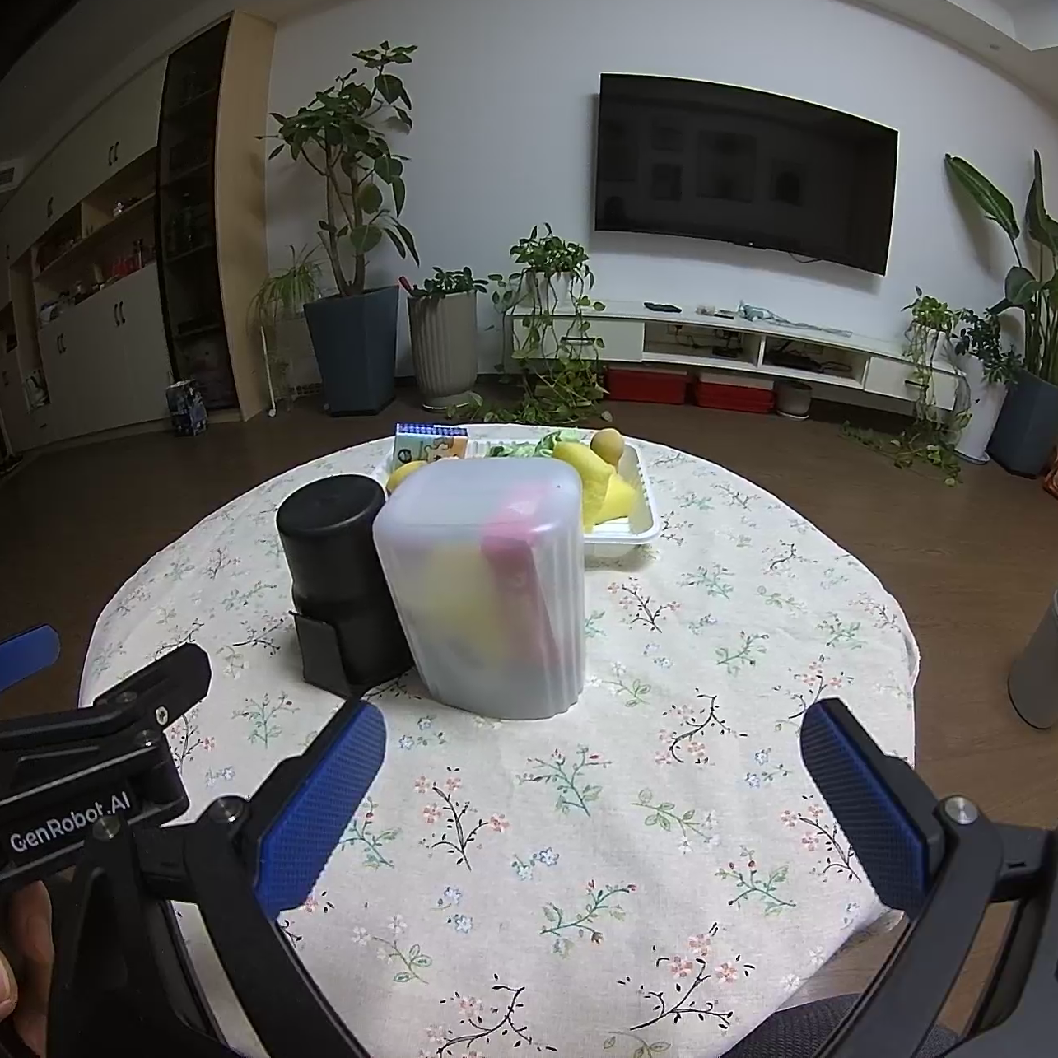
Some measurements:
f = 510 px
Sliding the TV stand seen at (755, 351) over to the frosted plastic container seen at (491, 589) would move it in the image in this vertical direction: down.
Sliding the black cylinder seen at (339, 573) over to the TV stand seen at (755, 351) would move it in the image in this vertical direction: up.
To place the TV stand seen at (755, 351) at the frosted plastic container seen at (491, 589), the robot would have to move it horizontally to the left in the image.
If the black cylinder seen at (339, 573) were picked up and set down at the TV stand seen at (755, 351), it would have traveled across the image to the right.
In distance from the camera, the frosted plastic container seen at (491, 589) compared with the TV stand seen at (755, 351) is closer.
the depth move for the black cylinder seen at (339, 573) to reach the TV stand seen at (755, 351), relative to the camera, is farther
